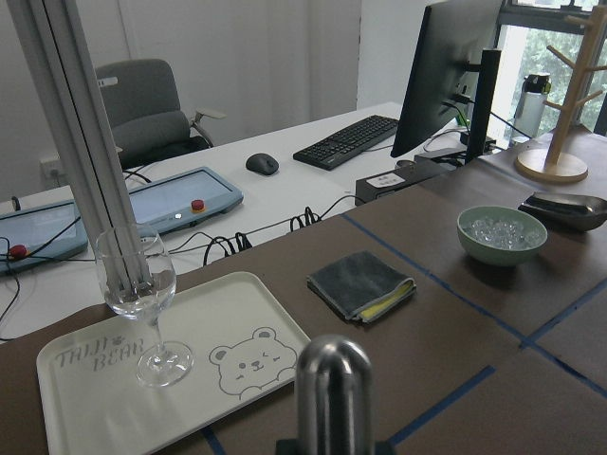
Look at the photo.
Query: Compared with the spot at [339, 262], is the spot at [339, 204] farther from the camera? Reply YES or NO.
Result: YES.
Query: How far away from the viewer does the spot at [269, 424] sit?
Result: 19.2 inches.
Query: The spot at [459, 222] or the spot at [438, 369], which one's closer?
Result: The spot at [438, 369].
